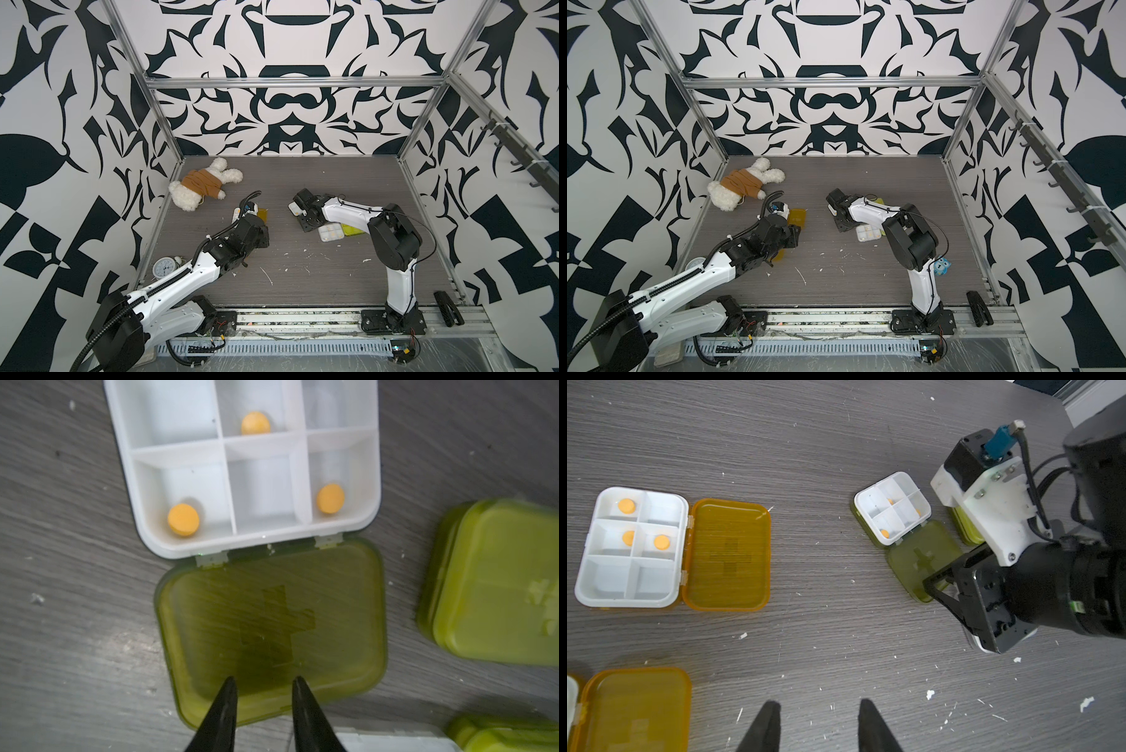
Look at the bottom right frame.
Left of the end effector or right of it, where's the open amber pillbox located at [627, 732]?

left

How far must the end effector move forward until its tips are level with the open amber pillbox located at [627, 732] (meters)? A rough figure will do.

0.04 m

